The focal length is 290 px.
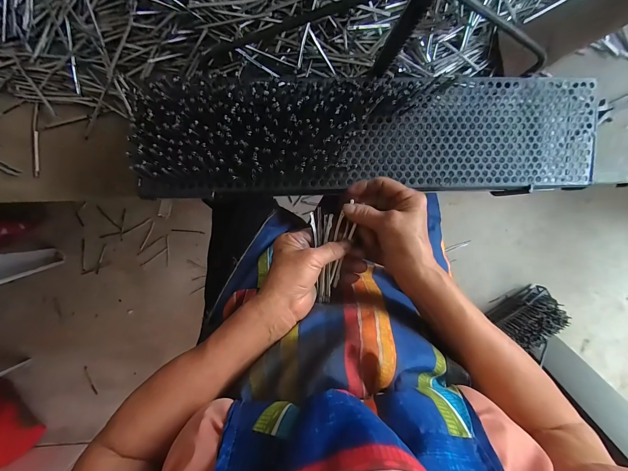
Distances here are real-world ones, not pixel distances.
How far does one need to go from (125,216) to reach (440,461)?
100.6 cm

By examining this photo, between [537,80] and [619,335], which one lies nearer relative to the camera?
[537,80]

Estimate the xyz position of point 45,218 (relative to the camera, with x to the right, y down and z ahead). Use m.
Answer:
(-0.788, -0.051, 0.864)

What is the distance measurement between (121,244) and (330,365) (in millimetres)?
899

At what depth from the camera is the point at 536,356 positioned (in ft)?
3.179

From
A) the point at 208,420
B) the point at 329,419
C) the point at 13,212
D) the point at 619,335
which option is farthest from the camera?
the point at 619,335

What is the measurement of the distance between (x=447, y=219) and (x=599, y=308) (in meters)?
0.655

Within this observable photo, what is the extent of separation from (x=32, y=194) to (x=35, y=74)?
169 mm

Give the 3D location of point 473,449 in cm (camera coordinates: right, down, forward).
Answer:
(10.8, 14.5, 20.0)

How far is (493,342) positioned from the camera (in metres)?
0.307

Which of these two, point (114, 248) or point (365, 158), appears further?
point (114, 248)

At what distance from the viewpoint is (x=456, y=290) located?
31.0 centimetres

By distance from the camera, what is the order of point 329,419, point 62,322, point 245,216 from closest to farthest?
point 329,419
point 245,216
point 62,322

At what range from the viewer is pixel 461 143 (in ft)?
1.299

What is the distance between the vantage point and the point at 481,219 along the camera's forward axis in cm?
101.4

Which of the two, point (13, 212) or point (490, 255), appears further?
point (490, 255)

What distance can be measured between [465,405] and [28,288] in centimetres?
118.4

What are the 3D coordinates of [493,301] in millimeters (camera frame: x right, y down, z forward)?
(632, 234, 1041)

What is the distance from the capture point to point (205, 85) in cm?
32.9

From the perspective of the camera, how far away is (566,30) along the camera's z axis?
17.69 inches

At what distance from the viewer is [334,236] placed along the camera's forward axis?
0.353 m

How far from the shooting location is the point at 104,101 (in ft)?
1.401

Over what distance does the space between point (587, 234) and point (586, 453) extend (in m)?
1.095
